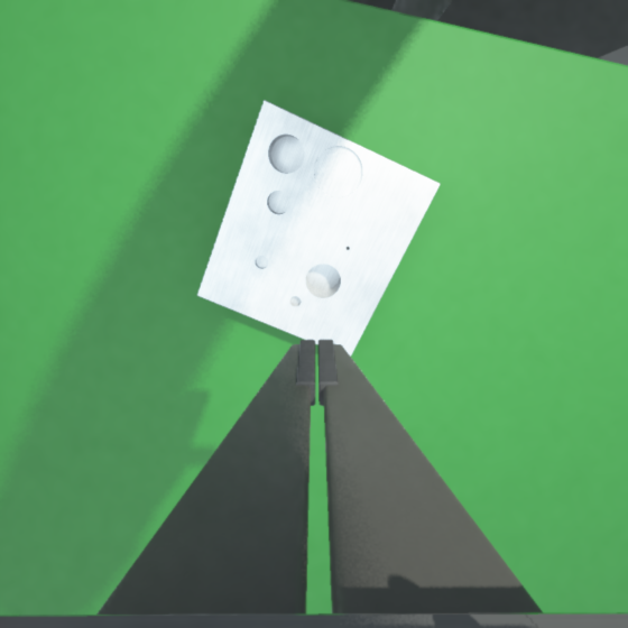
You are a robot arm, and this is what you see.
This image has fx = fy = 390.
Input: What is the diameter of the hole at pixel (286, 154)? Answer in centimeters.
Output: 3.3 cm
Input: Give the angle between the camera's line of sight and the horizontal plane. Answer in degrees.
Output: 70°
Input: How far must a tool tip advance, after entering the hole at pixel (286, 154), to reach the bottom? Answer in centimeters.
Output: 2.3 cm
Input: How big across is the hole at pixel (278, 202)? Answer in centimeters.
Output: 2.2 cm
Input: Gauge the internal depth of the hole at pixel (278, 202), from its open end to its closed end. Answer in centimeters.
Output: 1.3 cm
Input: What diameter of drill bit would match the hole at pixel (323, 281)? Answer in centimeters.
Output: 3.5 cm
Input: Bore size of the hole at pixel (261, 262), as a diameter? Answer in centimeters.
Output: 1.3 cm
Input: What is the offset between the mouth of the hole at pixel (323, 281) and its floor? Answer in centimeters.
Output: 2.9 cm
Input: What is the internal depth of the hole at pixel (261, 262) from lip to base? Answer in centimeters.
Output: 0.6 cm
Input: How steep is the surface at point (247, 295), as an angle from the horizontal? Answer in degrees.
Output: 0°
